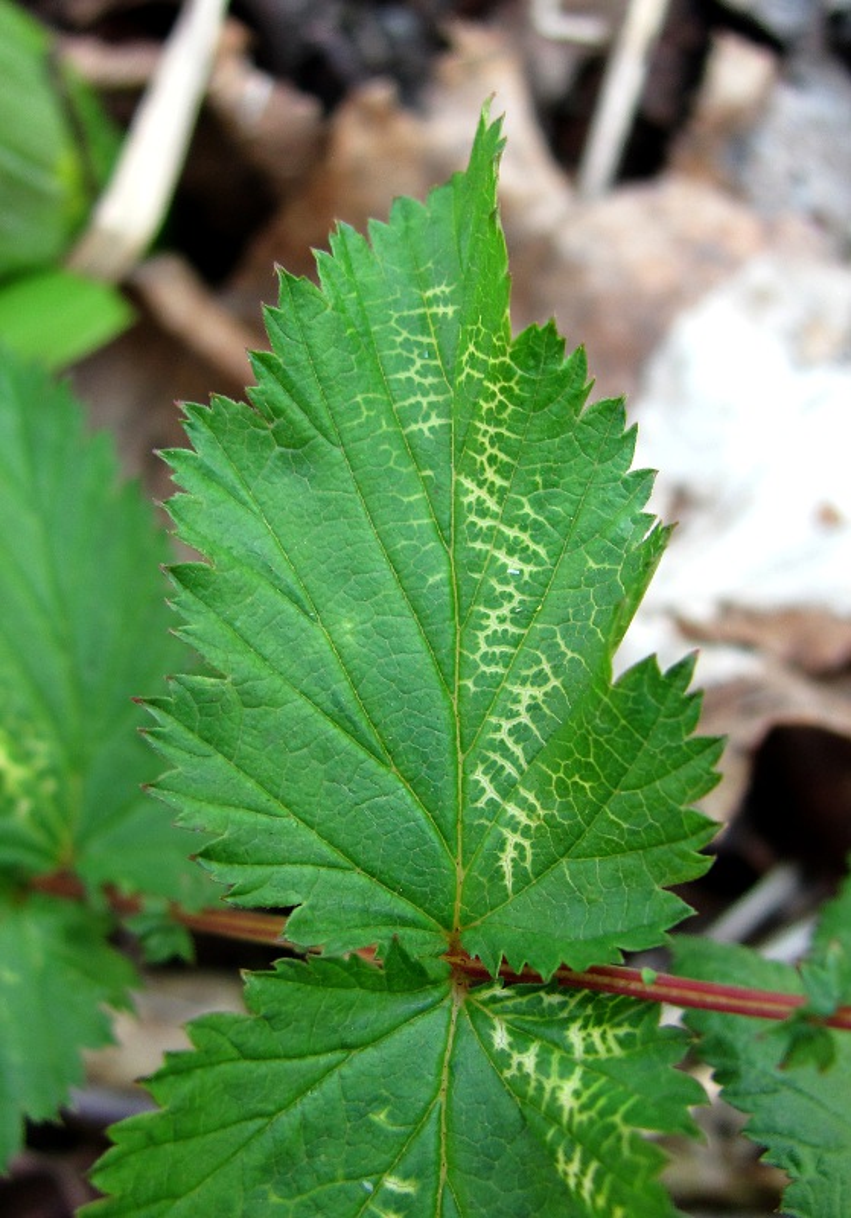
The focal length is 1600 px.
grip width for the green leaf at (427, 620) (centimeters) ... 4.1
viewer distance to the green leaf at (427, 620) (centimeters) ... 13.2
